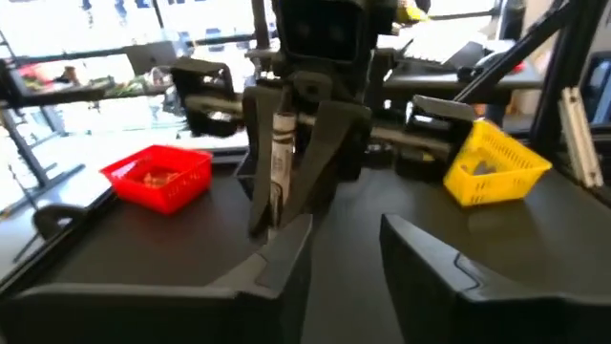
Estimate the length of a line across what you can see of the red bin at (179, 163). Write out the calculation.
Real size ≈ 17.2 cm
Edge pixels: (100, 170), (207, 186)
Size in pixels = √((207 - 100)² + (186 - 170)²) = 108 px
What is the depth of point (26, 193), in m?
2.277
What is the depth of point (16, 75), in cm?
175.4
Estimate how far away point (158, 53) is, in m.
1.972
